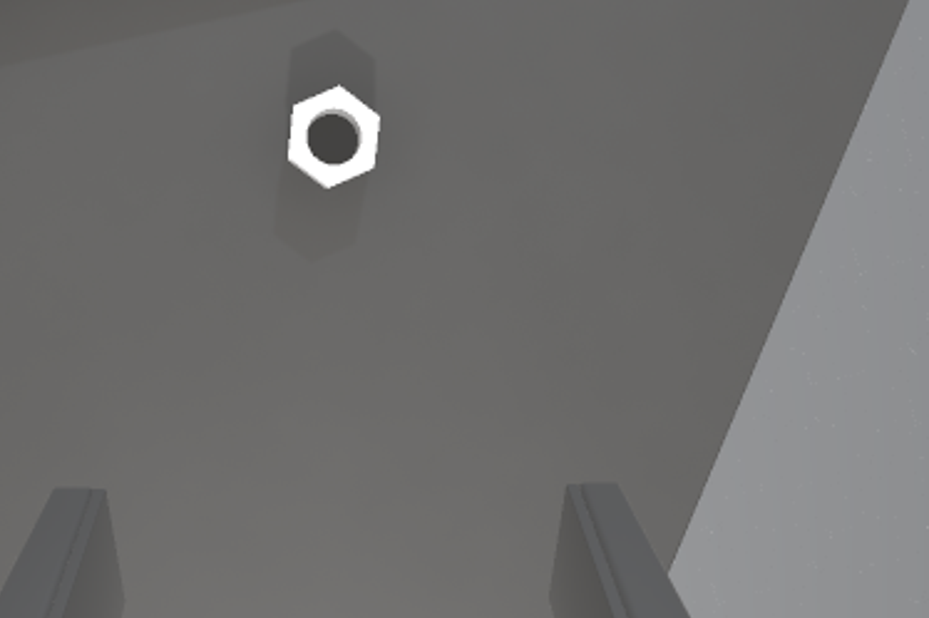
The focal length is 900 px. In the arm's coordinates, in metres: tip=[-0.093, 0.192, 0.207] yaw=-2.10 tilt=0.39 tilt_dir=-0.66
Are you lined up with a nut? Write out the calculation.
Nut: pixel (346, 110)
Where the gripper would land: (303, 337)
Error right in the image ≈ 0.013 m
Error up in the image ≈ 0.069 m
Image right, in the arm's axes = (cos(yaw), sin(yaw)) = (cos(-2.10), sin(-2.10)) = (-0.505, -0.863)
Image up, in the arm's axes = (-sin(yaw), cos(yaw)) = (0.863, -0.505)
Move = error right × image right + error up × image up = 0.013 × (-0.505, -0.863) + 0.069 × (0.863, -0.505) = (0.053, -0.046) m
Target = tip + move = (-0.093, 0.192) + (0.053, -0.046) = (-0.040, 0.146) m
Distance to move = √(0.053² + (-0.046)²) = 0.070 m
Lined up (within 0.02 m)? 0.070 ≥ 0.02, so no
